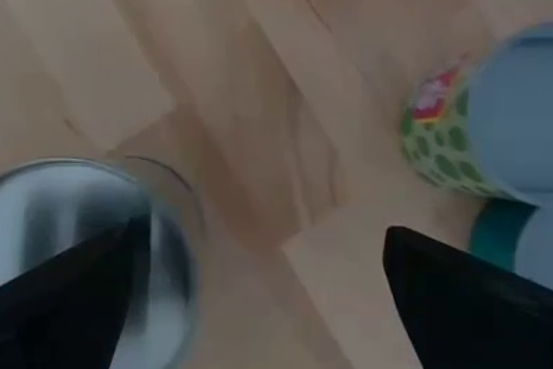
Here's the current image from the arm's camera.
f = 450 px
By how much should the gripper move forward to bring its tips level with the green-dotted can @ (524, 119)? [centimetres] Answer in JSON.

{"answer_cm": 6.1}

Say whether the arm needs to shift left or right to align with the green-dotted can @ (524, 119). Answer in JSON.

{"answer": "right"}

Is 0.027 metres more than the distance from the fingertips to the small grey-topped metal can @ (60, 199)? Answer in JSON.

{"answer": false}

